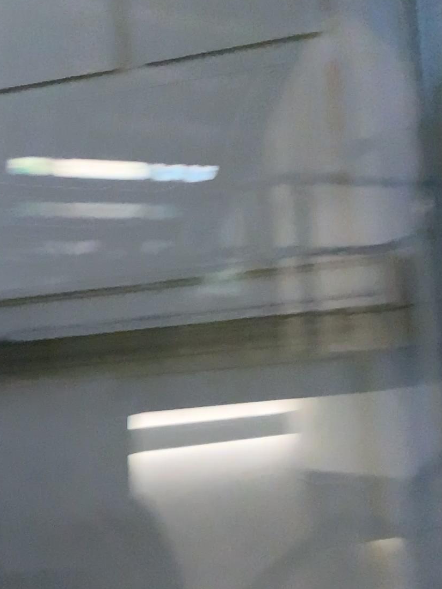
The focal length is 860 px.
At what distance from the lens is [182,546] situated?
5.13ft

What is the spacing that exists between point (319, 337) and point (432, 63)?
0.50 m

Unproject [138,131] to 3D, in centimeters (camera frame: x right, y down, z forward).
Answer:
(-16, -31, 164)

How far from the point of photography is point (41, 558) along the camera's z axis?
1605 mm

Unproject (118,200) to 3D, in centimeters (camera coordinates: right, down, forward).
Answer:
(-19, -18, 163)

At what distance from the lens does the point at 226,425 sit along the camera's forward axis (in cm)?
155

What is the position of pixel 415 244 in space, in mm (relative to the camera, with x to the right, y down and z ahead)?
(333, -85, 1468)

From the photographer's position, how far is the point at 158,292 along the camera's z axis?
156 cm

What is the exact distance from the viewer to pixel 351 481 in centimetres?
151

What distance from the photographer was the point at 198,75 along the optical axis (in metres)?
1.62

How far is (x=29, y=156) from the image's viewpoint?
5.51 feet

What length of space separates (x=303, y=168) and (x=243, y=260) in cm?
20

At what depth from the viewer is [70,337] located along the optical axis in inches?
63.9

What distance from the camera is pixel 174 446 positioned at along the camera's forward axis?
157 cm
